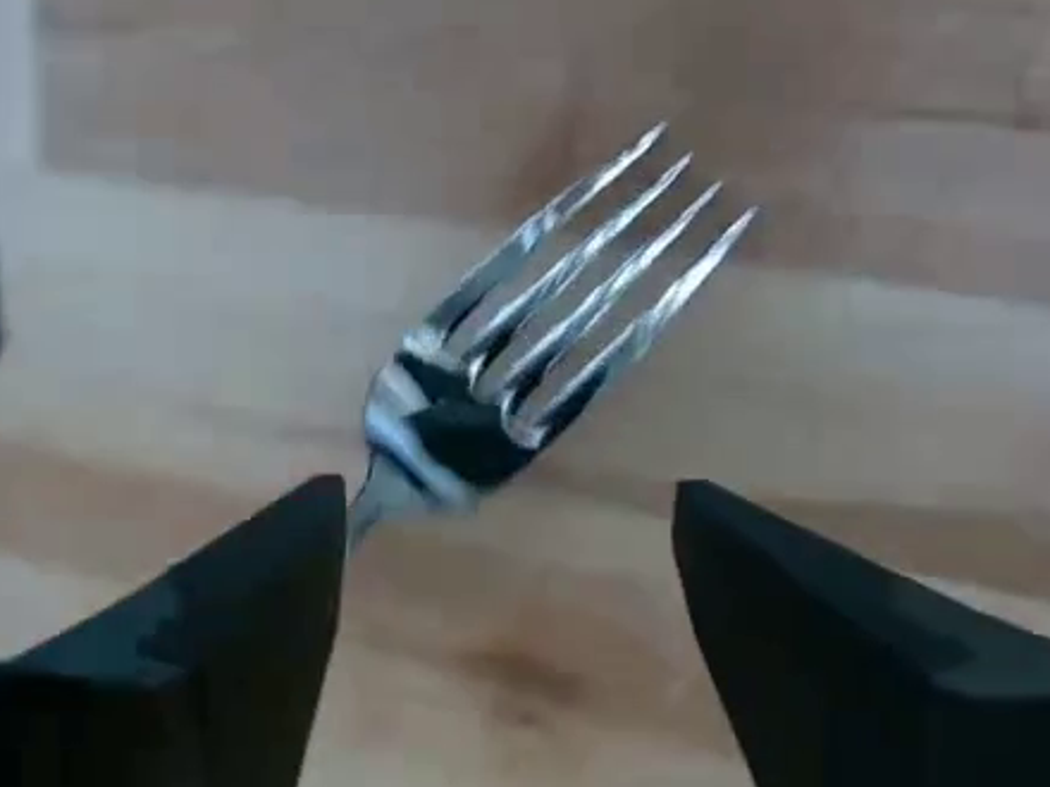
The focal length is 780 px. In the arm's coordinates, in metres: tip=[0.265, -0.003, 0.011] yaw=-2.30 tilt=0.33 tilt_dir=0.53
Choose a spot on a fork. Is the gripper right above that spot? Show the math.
Fork: pixel (547, 344)
Spot straight below the gripper: (547, 457)
Offset right in the image ≈ -0.001 m
Offset up in the image ≈ 0.019 m
Image right, in the arm's axes = (cos(yaw), sin(yaw)) = (cos(-2.30), sin(-2.30)) = (-0.666, -0.746)
Image up, in the arm's axes = (-sin(yaw), cos(yaw)) = (0.746, -0.666)
Move = offset right × image right + offset up × image up = -0.001 × (-0.666, -0.746) + 0.019 × (0.746, -0.666) = (0.015, -0.012) m
New position = tip + move = (0.265, -0.003) + (0.015, -0.012) = (0.280, -0.015) m
Distance to move = √(0.015² + (-0.012)²) = 0.019 m
Lined up (within 0.02 m)? 0.019 < 0.02, so yes
